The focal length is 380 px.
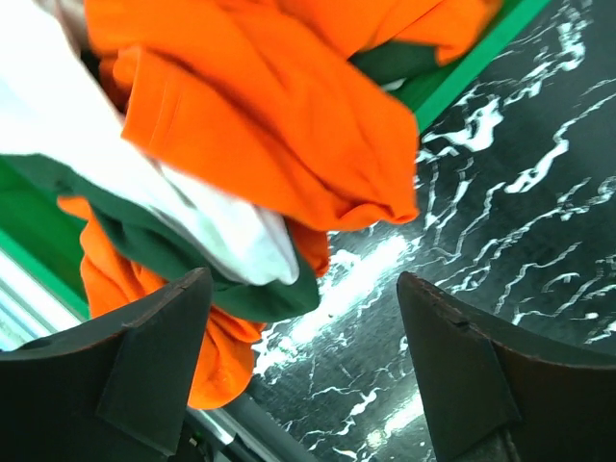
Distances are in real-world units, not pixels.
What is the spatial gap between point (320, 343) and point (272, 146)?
0.19 metres

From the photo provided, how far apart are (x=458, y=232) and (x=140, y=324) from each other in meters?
0.26

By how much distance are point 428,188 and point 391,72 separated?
0.09 meters

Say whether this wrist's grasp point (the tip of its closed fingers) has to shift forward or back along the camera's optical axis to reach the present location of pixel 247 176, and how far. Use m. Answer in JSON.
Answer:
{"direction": "forward", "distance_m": 0.027}

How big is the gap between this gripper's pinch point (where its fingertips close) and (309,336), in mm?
180

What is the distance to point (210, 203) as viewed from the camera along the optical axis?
0.593 ft

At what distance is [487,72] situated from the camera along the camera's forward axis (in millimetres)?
268

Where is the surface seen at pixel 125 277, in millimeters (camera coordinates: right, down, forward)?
(-98, 23, 199)

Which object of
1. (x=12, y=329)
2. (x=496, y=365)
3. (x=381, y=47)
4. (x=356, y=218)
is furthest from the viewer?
(x=12, y=329)

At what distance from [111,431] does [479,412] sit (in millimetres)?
78

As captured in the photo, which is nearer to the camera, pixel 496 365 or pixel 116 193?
pixel 496 365

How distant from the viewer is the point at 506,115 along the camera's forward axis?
27.2cm

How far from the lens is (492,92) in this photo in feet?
0.89

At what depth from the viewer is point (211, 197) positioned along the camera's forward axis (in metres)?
0.18

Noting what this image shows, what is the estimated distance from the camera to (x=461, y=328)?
0.09 metres

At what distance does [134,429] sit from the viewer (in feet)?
0.28

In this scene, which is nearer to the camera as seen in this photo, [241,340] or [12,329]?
[241,340]

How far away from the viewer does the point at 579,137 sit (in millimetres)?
270

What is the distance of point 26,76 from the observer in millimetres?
175

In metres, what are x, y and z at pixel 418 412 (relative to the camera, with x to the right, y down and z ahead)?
(0.094, 0.153, 0.321)

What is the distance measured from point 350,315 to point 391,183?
0.14 meters

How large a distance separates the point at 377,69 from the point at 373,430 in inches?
11.53

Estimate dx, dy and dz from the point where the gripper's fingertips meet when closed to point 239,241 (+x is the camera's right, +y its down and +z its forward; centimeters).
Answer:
(-3.3, -1.6, 3.8)

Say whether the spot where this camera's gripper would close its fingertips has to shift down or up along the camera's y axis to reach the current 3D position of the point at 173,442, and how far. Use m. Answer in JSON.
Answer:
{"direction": "down", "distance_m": 0.043}

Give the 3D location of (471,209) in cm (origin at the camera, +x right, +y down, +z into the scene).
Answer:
(12.4, -1.9, 28.6)

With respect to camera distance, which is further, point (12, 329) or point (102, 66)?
point (12, 329)

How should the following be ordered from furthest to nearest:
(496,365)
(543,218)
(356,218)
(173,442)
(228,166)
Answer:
(543,218), (356,218), (228,166), (173,442), (496,365)
